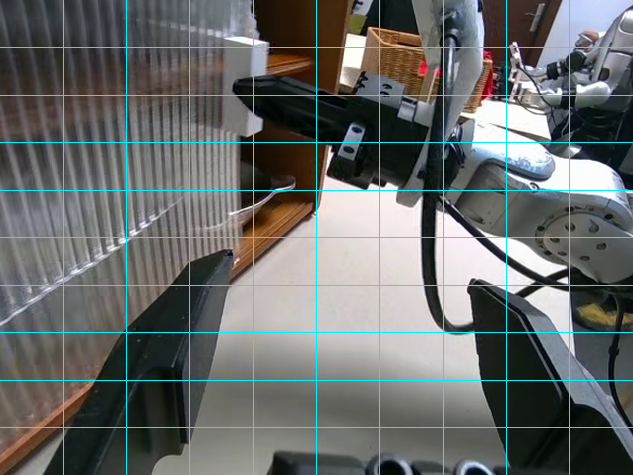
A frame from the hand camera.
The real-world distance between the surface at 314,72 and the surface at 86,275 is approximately 25.8 cm.
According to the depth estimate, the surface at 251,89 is 24.0 cm from the camera.
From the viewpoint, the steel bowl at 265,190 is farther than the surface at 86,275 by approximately 21.1 cm.
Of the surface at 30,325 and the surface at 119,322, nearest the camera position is the surface at 30,325.
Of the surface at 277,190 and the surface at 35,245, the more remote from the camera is the surface at 277,190.
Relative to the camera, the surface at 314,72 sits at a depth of 37.1 cm.
